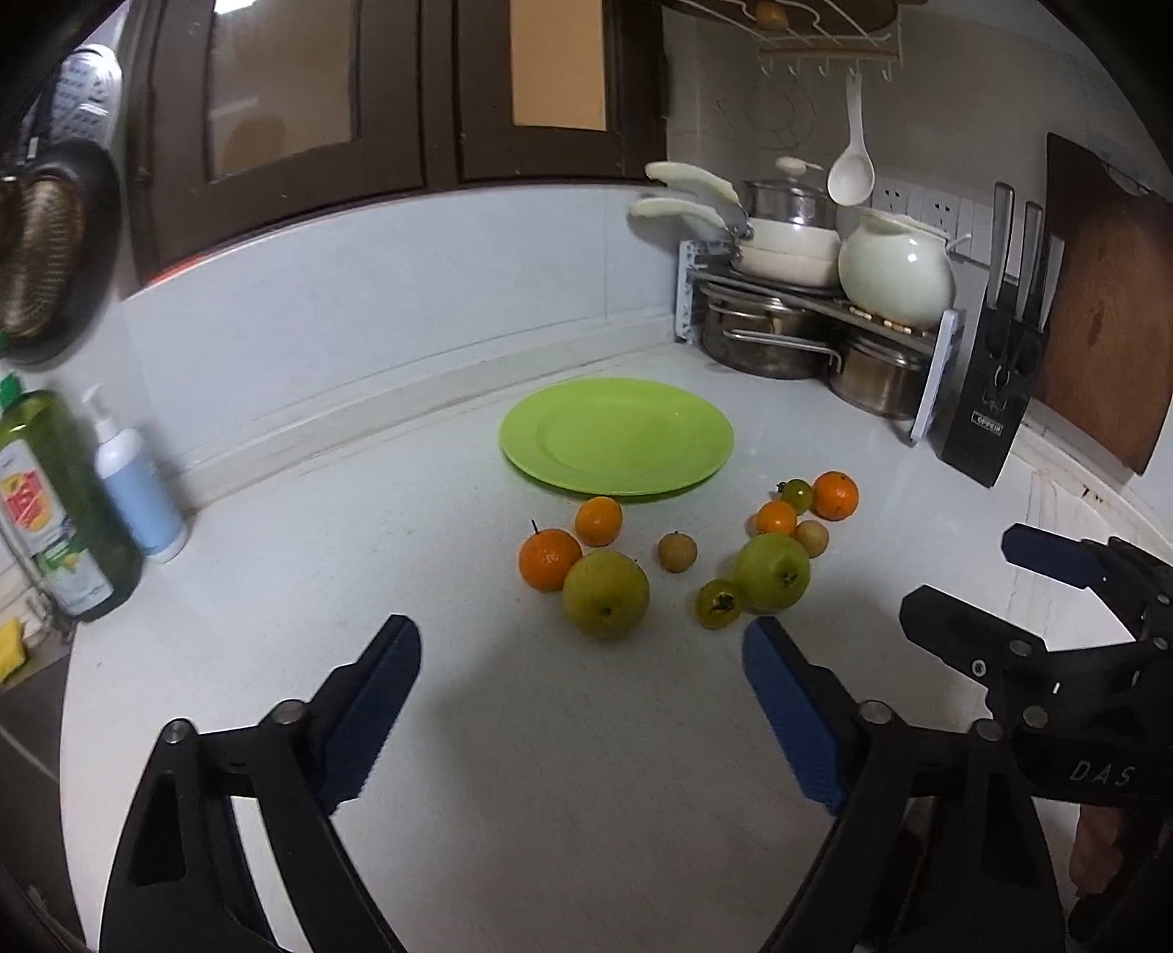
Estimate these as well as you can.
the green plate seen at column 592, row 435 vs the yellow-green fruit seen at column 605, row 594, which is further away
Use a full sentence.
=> Ranking the green plate seen at column 592, row 435 and the yellow-green fruit seen at column 605, row 594 by depth, the farther comes out as the green plate.
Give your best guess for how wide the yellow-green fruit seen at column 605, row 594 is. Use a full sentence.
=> A gripper closing on the yellow-green fruit seen at column 605, row 594 needs an opening of about 4.9 cm.
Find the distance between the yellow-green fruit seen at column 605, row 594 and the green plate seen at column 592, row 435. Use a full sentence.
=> Between the yellow-green fruit seen at column 605, row 594 and the green plate seen at column 592, row 435, the distance is 23.0 cm.
